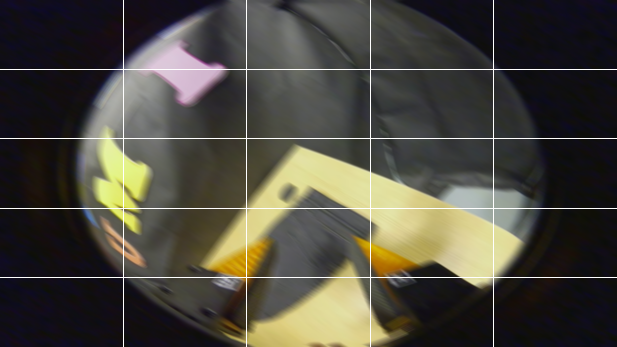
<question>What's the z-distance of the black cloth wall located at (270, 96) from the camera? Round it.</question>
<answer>40 cm</answer>
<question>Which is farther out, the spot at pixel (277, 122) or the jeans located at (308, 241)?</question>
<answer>The spot at pixel (277, 122)</answer>
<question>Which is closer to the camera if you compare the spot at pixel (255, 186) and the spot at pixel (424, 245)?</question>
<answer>The spot at pixel (424, 245)</answer>
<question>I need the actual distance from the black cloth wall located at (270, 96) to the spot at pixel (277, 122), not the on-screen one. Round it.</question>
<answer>10 cm</answer>
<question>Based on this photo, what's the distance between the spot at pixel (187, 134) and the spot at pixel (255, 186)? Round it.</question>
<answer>29 cm</answer>
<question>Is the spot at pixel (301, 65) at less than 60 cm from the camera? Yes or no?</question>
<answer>Yes</answer>
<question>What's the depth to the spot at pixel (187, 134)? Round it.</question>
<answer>31 cm</answer>
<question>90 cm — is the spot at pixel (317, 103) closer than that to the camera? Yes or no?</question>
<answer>Yes</answer>
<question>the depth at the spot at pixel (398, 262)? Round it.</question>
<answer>8 cm</answer>
